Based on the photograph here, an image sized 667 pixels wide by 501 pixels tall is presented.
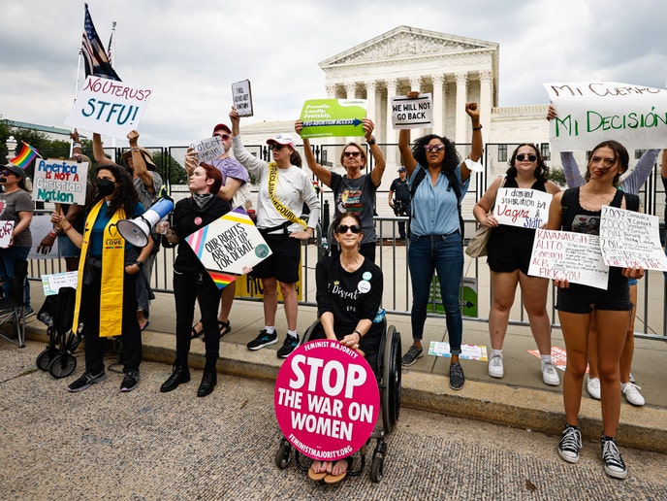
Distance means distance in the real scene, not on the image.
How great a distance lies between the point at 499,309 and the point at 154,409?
310 centimetres

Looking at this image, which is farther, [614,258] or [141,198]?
[141,198]

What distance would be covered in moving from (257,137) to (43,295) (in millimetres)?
50129

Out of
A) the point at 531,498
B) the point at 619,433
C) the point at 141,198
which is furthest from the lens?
the point at 141,198

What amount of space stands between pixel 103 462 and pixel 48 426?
823mm

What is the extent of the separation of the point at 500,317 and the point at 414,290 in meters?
0.80

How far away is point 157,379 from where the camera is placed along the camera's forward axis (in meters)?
4.33

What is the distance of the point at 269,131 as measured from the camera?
57737 millimetres

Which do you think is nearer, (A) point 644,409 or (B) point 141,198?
(A) point 644,409

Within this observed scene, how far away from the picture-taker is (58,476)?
2.79 metres

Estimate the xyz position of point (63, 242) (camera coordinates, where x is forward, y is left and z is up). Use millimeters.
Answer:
(5621, 3408, 105)

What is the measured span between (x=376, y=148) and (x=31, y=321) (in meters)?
5.12

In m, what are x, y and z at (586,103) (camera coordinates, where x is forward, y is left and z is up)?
(3.22, -1.98, 1.15)

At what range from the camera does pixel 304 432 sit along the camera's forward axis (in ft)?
8.83

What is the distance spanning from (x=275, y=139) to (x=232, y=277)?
4.95 ft

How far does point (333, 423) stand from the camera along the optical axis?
262cm

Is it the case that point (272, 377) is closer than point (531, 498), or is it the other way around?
point (531, 498)

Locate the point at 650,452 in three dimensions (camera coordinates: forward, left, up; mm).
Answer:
(2856, -2226, -1421)

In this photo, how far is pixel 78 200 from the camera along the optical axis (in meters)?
4.85

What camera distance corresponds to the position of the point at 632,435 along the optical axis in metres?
2.90

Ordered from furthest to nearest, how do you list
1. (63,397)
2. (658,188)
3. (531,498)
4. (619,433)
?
(658,188) > (63,397) > (619,433) > (531,498)

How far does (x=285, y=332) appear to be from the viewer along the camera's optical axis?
5.21m

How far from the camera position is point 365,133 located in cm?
411
